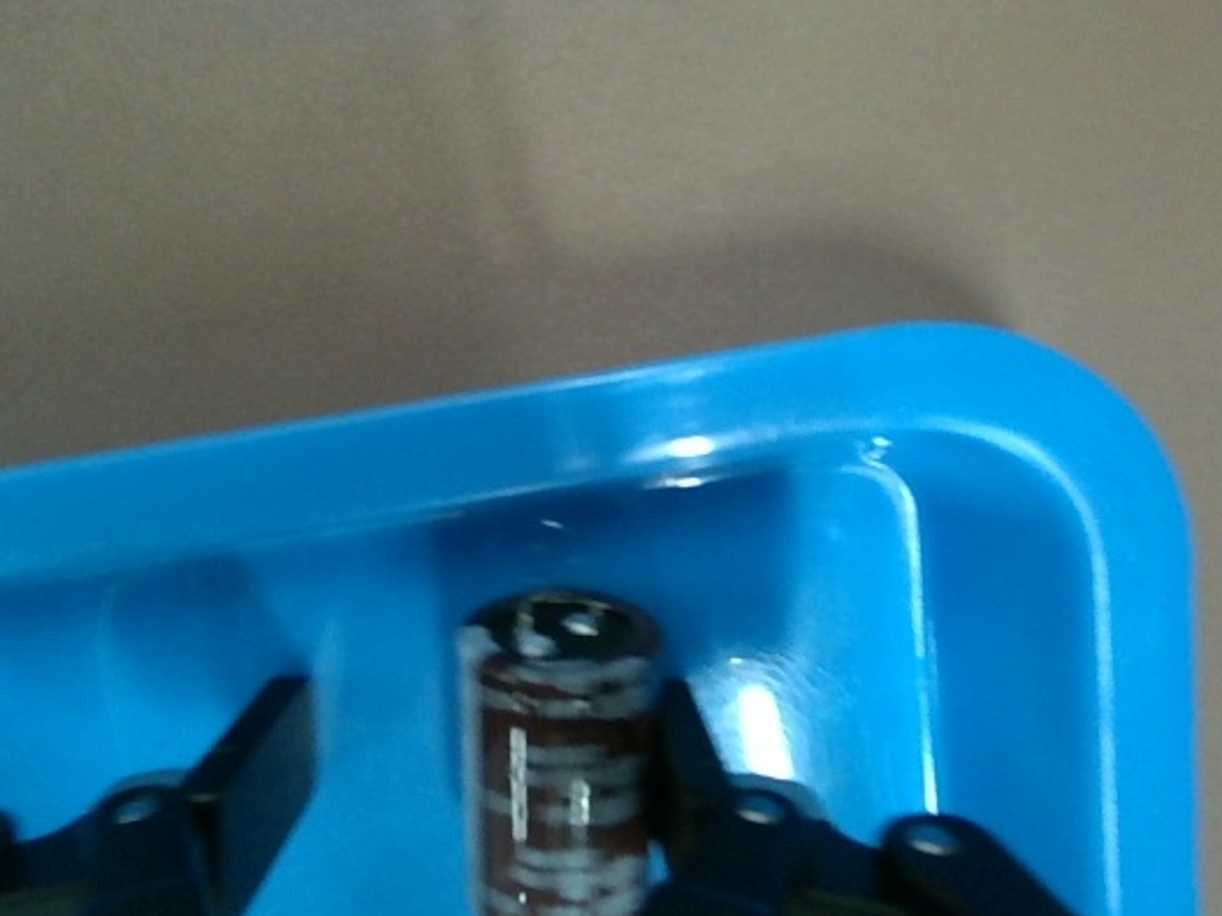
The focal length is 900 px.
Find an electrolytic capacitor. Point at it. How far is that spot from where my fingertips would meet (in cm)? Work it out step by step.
Where the fingertips would meet: pixel (477, 753), depth ~ 16.4 cm
Electrolytic capacitor: pixel (564, 787), depth ~ 12.1 cm
Forward = object depth - fingertip depth = 12.1 - 16.4 = -4.3 cm
Right of the fingertips ~ 1.4 cm
Down from the fingertips ~ -1.2 cm
Straight-line distance = sqrt(forward**2 + right**2 + down**2) = sqrt((-4.3)**2 + 1.4**2 + (-1.2)**2) = 4.7 cm
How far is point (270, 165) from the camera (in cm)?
13.5
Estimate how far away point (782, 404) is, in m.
0.109
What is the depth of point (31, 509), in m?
0.112
